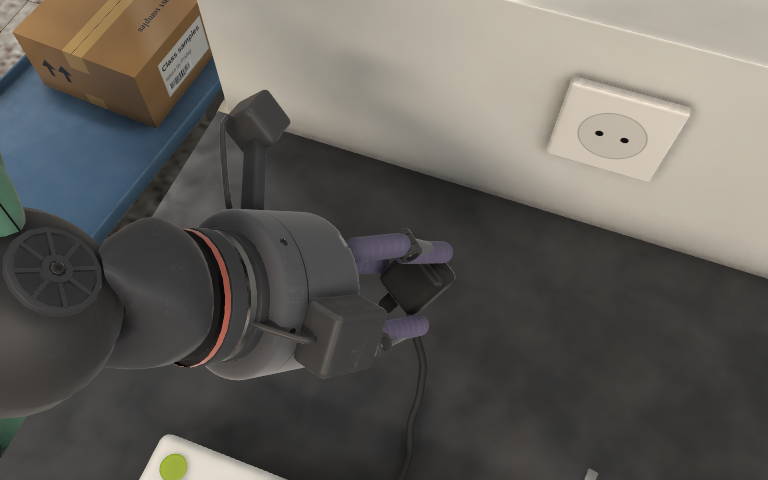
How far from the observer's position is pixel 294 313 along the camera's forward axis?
1.013 ft

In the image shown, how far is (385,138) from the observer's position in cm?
62.8

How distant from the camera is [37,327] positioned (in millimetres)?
223

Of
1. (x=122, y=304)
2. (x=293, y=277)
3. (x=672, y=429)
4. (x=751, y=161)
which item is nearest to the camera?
(x=122, y=304)

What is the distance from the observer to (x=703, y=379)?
1.817ft

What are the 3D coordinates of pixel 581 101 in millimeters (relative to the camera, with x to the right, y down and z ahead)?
(142, -100, 492)

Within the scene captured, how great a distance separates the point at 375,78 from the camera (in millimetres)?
564

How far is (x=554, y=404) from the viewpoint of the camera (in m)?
0.542

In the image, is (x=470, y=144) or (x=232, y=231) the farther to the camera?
(x=470, y=144)

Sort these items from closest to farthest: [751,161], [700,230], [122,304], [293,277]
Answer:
[122,304]
[293,277]
[751,161]
[700,230]

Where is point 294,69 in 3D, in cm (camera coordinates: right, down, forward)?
(-7.8, -14.8, 59.1)

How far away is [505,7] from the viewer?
458 mm

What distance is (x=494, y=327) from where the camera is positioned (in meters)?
0.574

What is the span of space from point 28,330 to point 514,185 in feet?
1.535

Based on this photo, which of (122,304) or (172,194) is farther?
(172,194)

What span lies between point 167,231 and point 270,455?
0.297 meters

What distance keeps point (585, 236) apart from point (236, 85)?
1.154 ft

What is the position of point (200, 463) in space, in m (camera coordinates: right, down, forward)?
(-0.121, 0.147, 0.450)

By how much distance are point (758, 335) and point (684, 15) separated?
28.5cm

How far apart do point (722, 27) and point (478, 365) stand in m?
0.302

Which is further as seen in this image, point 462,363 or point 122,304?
point 462,363

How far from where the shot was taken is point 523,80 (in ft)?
1.666

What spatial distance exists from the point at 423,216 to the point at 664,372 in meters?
0.242
